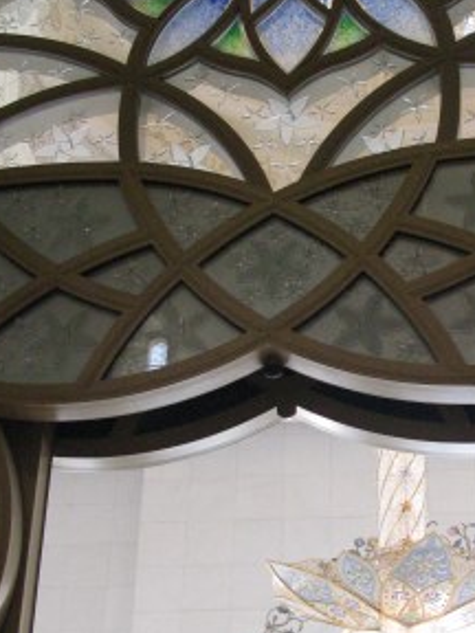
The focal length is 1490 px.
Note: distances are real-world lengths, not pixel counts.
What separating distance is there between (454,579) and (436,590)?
12cm

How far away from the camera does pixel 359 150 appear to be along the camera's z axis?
3.71 m

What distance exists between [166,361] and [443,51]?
1110 millimetres

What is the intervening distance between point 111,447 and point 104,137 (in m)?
0.83

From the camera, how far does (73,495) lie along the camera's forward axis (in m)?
9.18

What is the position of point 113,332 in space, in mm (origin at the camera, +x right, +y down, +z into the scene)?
(-285, 38, 3454)

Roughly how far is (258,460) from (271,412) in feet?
17.7

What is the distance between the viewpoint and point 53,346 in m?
3.50

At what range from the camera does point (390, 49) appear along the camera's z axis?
386cm

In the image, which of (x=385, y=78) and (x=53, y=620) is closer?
(x=385, y=78)

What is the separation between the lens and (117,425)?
12.0 feet

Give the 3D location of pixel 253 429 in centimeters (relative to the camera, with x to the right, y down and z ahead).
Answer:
(4, 27, 361)

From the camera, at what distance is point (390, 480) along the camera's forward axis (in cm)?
872

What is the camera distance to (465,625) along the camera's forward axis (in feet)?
27.3

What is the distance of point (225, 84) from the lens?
3.94 meters

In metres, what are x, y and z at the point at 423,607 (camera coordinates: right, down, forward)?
(1.03, 1.62, 8.24)

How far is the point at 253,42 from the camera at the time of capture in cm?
397

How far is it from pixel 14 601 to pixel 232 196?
1084 millimetres

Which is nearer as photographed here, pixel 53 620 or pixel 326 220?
pixel 326 220

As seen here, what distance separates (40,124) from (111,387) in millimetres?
915

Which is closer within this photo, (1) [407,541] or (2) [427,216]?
(2) [427,216]
